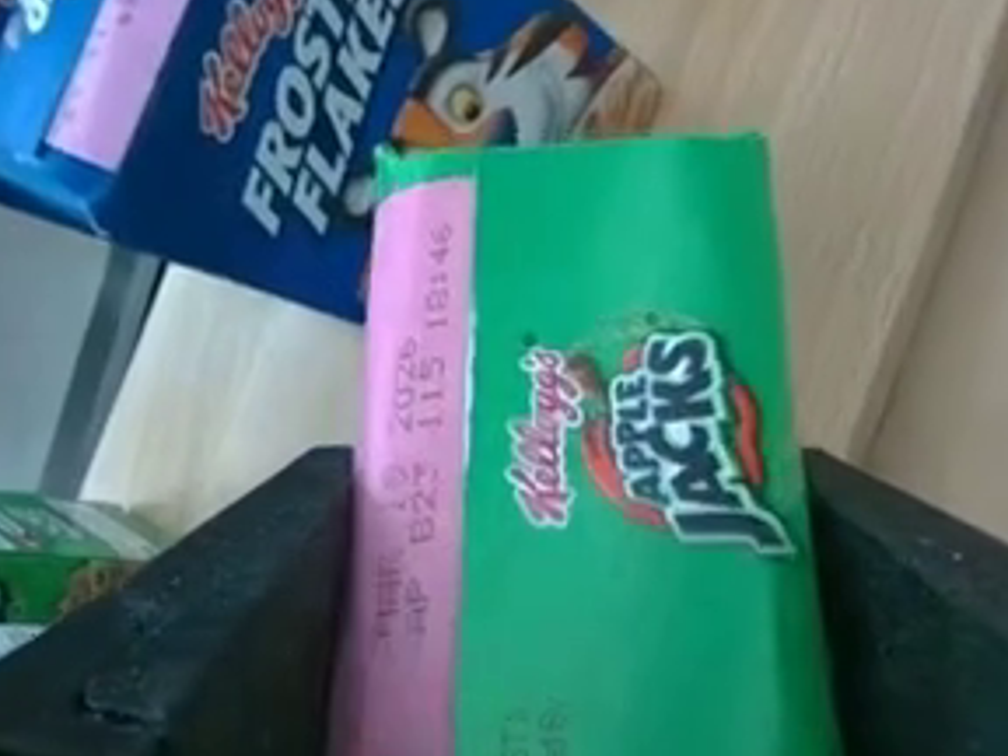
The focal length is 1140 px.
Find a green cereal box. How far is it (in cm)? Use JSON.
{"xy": [596, 498], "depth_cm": 9.1}
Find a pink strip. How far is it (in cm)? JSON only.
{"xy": [393, 582], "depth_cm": 9.1}
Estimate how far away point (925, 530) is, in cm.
8.5
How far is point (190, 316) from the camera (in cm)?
31.2
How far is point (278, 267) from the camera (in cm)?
17.9
